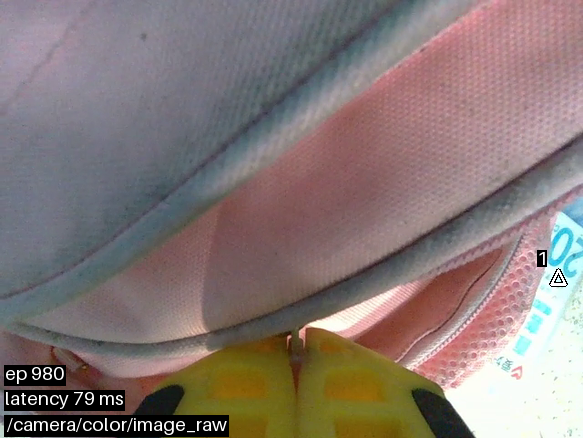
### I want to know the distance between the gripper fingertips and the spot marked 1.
~20.8 cm

